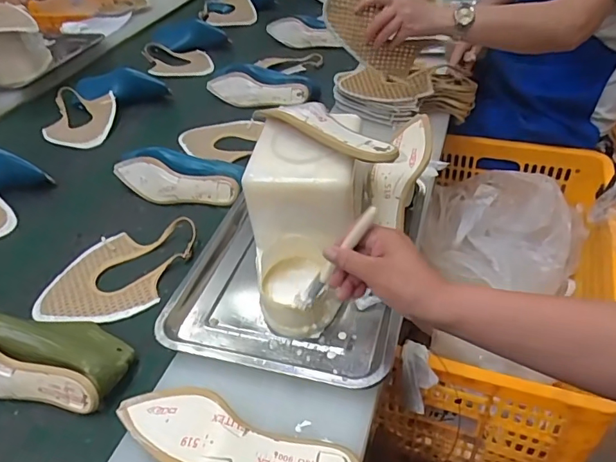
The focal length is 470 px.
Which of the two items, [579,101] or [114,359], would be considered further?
[579,101]

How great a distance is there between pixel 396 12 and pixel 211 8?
133.8 cm

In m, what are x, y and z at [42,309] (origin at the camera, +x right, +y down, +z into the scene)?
(-0.400, 0.118, 0.715)

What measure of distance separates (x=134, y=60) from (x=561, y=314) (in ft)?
4.993

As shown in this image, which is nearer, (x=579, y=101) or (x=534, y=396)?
(x=534, y=396)

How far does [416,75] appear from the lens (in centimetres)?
93.3

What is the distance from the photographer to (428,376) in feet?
2.142

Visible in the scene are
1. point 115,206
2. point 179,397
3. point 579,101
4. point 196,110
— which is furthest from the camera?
point 196,110

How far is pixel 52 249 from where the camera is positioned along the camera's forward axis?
85.0cm

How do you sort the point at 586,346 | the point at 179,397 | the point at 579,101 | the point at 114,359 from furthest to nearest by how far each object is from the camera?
the point at 579,101, the point at 114,359, the point at 179,397, the point at 586,346

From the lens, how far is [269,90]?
1185 millimetres

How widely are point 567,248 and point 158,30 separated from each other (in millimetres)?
1361

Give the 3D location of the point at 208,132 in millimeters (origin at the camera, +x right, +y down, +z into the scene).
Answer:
(-231, -228, 1098)

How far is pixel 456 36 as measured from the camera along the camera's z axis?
761 mm

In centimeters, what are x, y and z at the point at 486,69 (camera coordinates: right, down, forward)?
(41.8, -37.8, 111.0)

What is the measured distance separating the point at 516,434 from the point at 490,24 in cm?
62.5

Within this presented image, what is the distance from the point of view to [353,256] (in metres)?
0.480

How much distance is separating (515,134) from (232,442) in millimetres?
935

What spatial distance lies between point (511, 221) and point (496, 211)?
46 mm

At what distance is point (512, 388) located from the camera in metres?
0.630

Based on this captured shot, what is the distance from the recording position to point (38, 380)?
0.586 metres

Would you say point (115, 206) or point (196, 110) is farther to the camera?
point (196, 110)

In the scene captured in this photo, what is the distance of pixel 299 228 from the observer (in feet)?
1.902
